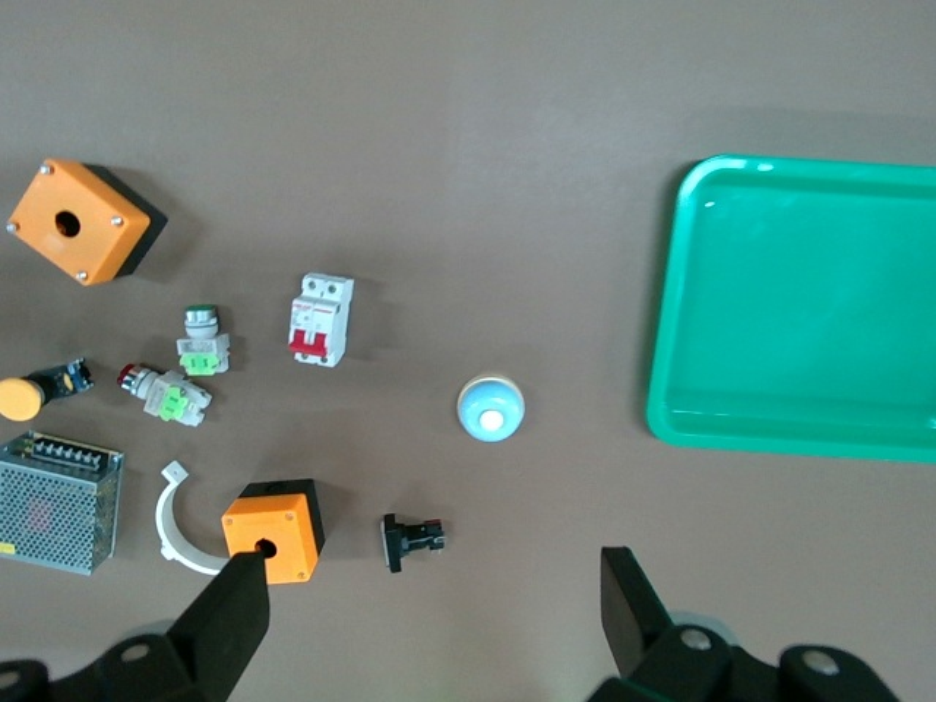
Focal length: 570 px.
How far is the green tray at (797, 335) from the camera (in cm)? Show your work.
Physical size ≈ 26.4 cm
Edge pixels: (790, 453), (809, 161)
Size in the image = √((809 - 790)² + (453 - 161)²) = 293 px
Distance = focal length × physical size / size in the image = 570 × 26.4 / 293 = 51.4 cm
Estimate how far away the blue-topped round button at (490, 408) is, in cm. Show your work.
Physical size ≈ 6.2 cm
Edge pixels: (458, 408), (524, 408)
Size in the image = 524 - 458 = 66 px
Distance = focal length × physical size / size in the image = 570 × 6.2 / 66 = 53.5 cm
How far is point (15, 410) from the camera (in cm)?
48.9
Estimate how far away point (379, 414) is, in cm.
56.6
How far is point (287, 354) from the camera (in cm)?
55.2
